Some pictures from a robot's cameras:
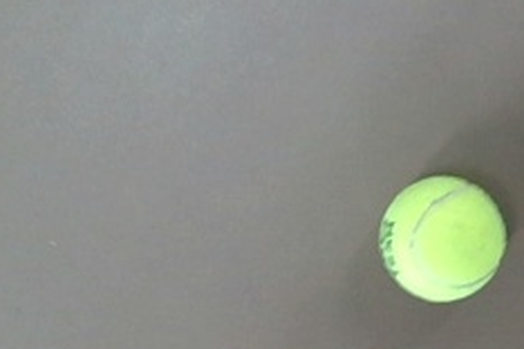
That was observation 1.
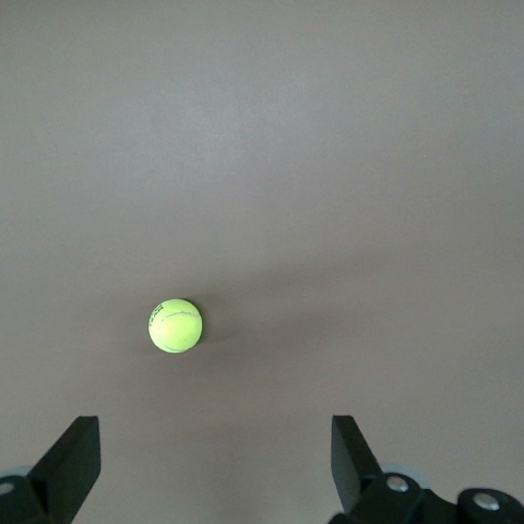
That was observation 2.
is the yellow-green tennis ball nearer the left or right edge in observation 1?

Right

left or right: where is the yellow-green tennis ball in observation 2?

Left

